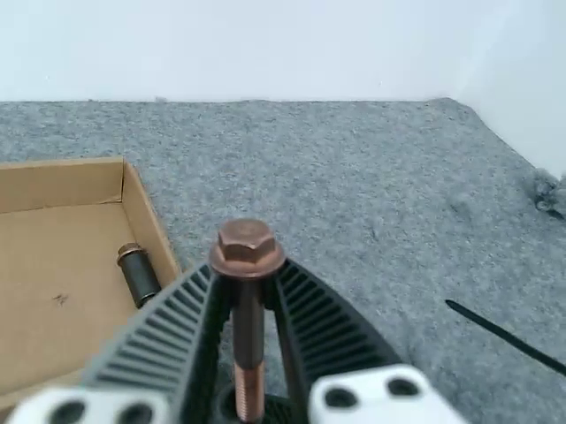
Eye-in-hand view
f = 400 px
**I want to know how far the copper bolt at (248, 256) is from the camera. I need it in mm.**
105

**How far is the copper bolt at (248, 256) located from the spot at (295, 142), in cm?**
35.9

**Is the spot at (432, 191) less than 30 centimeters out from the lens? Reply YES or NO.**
NO

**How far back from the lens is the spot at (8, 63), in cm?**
33.1

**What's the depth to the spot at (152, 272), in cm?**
25.9

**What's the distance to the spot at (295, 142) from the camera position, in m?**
0.451

